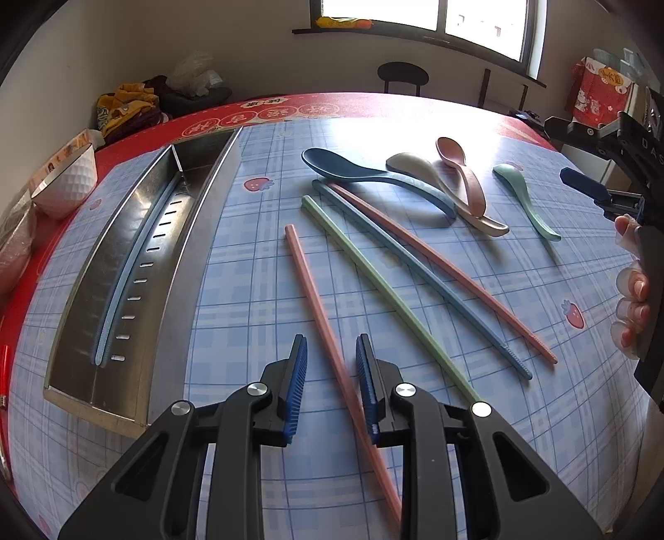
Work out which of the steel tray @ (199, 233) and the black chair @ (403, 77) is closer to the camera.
steel tray
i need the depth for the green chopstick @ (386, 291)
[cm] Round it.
15
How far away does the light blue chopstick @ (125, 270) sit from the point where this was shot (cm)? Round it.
16
